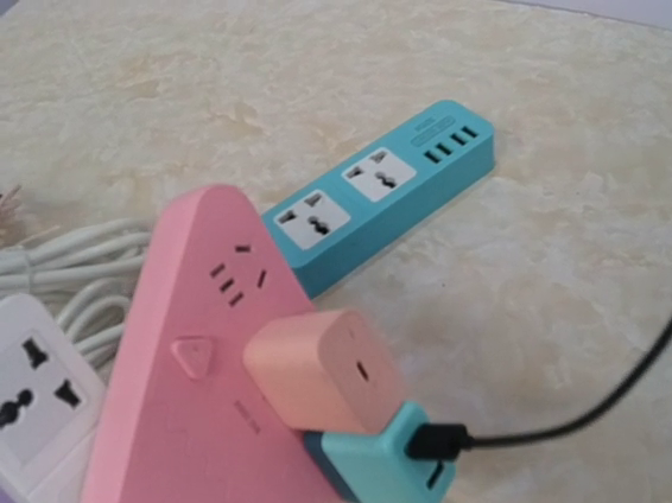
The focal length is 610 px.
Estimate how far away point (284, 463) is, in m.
0.224
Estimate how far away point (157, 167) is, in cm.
43.1
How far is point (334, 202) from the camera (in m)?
0.347
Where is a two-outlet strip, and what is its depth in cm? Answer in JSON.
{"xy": [354, 210], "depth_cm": 34.1}
